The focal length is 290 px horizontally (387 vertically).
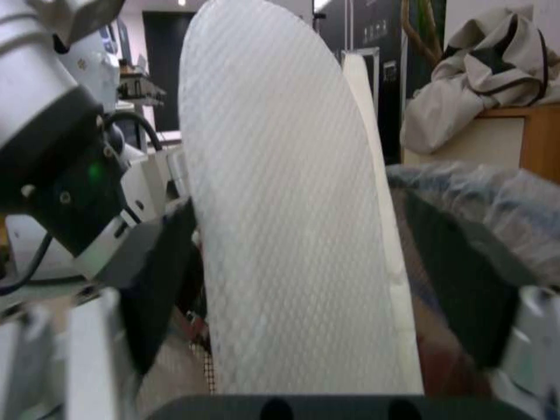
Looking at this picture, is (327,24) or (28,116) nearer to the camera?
(28,116)

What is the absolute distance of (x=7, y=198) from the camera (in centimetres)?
13.9

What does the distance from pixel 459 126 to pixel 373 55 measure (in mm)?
1216

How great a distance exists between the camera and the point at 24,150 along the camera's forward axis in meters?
0.133

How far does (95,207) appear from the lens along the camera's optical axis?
0.503 feet

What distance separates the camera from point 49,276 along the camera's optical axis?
1193mm

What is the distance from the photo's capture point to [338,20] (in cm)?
283.1

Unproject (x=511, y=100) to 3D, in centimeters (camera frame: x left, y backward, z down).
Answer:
(-53.1, -64.5, -19.2)

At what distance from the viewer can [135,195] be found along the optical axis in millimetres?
165

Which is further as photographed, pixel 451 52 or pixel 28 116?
pixel 451 52

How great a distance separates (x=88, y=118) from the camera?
0.150 metres

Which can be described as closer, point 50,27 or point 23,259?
point 50,27

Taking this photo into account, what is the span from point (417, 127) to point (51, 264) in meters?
1.451

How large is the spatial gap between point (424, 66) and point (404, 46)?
0.195 metres

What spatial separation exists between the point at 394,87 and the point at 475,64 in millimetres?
1644

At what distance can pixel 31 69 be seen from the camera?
144 millimetres

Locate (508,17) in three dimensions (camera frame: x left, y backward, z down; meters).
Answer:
(-0.567, -0.701, -0.361)
